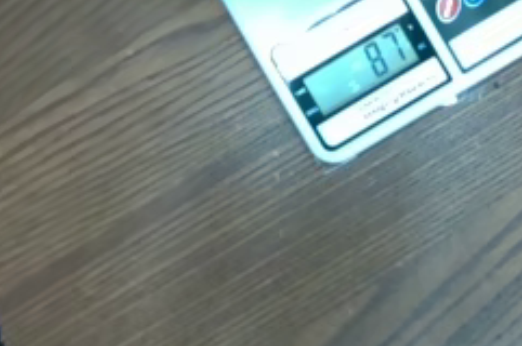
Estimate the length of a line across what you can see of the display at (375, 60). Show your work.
Actual span ≈ 5.2 cm
Endpoints: (314, 97), (409, 41)
Span in pixels = √((409 − 314)² + (97 − 41)²) = 110 px
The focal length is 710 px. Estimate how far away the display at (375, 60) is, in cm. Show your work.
Distance = focal length × actual span / span in pixels = 710 × 5.2 / 110 = 33.6 cm
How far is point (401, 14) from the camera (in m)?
0.33
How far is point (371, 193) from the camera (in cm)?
34.4
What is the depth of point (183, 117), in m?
0.35
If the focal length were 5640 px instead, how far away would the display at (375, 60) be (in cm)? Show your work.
Distance = focal length × actual span / span in pixels = 5640 × 5.2 / 110 = 266.6 cm
